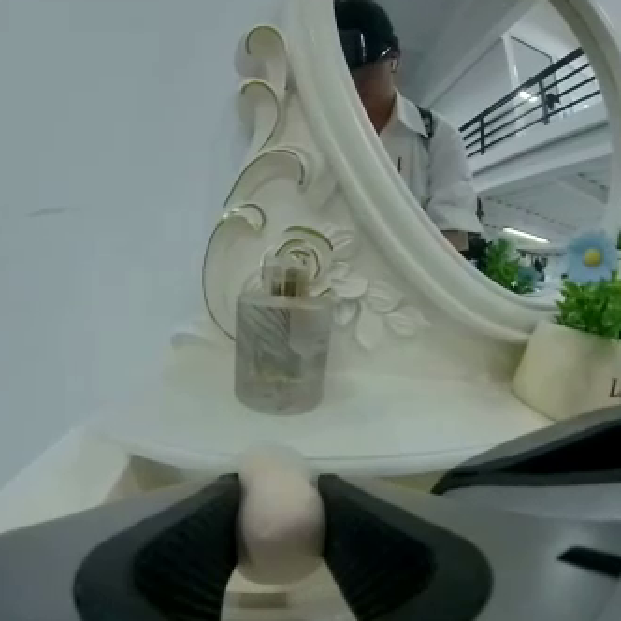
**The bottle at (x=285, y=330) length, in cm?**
10.5 cm

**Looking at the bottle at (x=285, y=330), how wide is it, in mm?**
61 mm

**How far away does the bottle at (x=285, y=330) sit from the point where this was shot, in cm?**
17.0 cm

